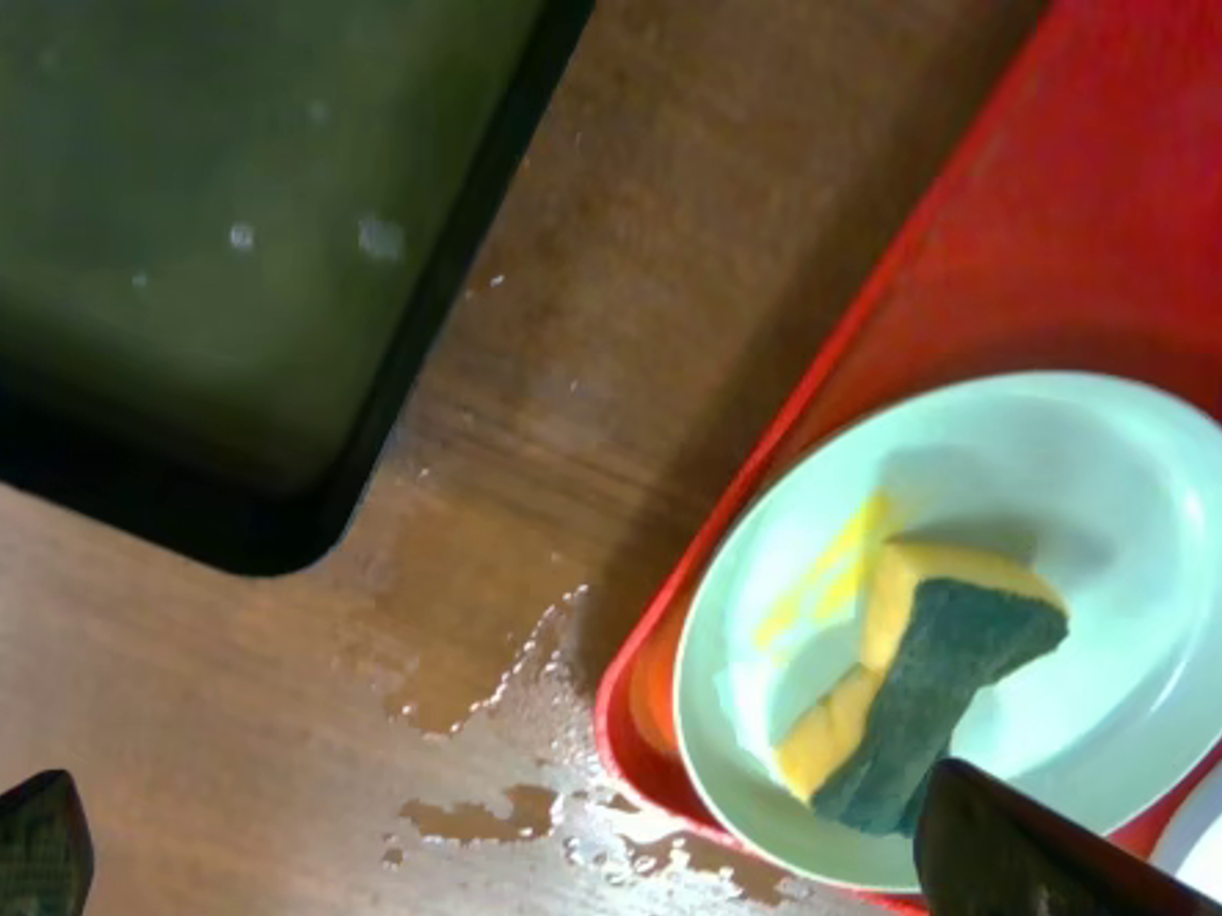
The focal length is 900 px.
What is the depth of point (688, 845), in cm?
32.7
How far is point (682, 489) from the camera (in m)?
0.269
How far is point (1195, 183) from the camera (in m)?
0.238
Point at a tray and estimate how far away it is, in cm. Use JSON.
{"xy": [1165, 166], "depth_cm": 23.6}
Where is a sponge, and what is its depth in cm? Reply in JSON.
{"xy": [964, 616], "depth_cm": 25.8}
